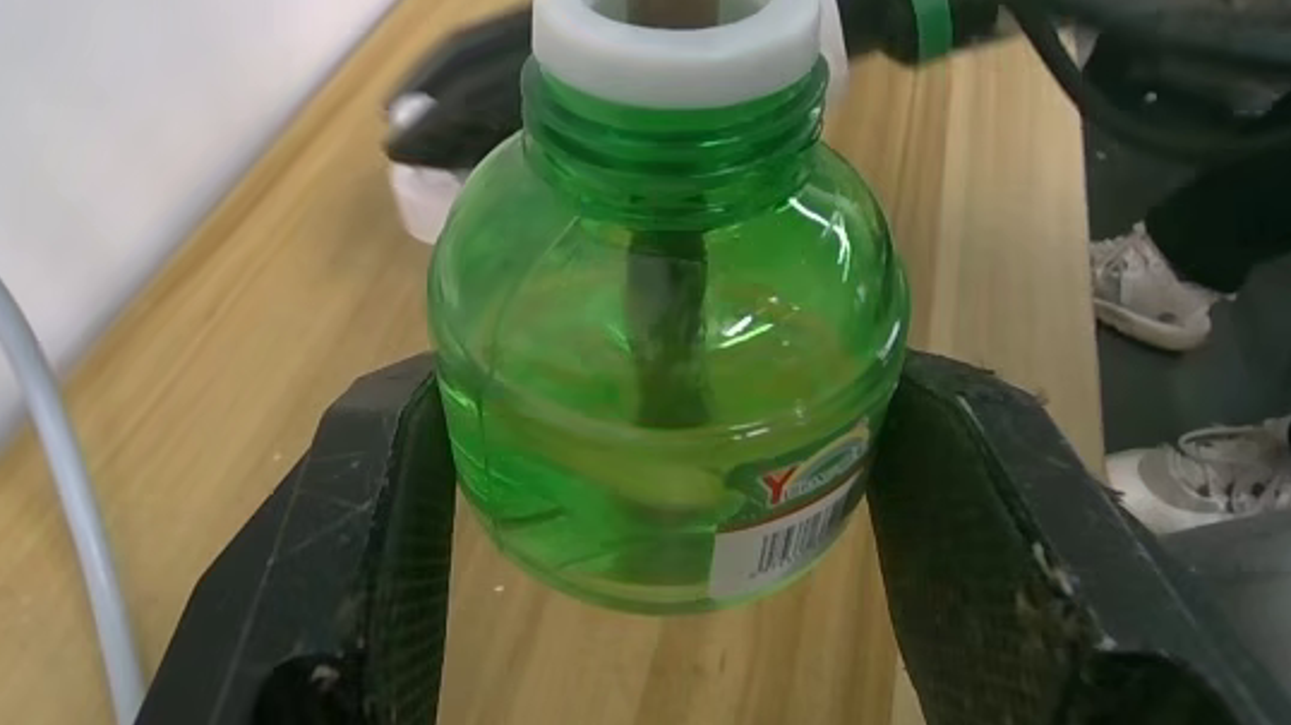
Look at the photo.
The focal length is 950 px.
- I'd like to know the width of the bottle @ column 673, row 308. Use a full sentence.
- Side to side, the width of the bottle @ column 673, row 308 is about 0.041 m.
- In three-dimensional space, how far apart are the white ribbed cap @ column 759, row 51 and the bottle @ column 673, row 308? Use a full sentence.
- The segment joining the white ribbed cap @ column 759, row 51 and the bottle @ column 673, row 308 has a length of 0.020 m.
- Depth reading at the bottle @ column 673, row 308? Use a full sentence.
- The scene depth at the bottle @ column 673, row 308 is 0.072 m.
